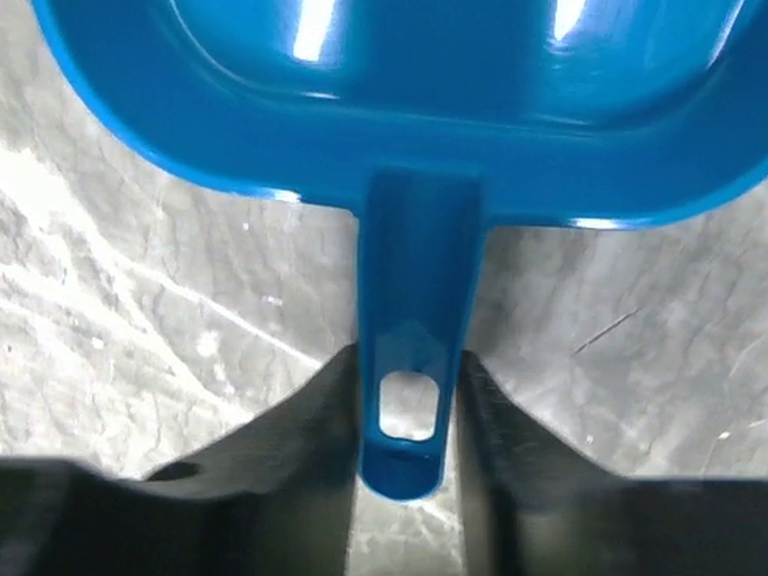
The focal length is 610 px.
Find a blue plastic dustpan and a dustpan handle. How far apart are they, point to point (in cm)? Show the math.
Blue plastic dustpan: at (445, 77), depth ≈ 11.0 cm
Dustpan handle: at (422, 239), depth ≈ 11.0 cm
Difference across the image ≈ 3.0 cm
Depth difference = 11.0 - 11.0 = 0.0 cm
Total distance = sqrt(difference across the image^2 + depth difference^2) = sqrt(3.0^2 + 0.0^2) = 3.0 cm
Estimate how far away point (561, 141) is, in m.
0.113
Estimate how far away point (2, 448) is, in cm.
18.2
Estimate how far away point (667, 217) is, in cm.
9.9
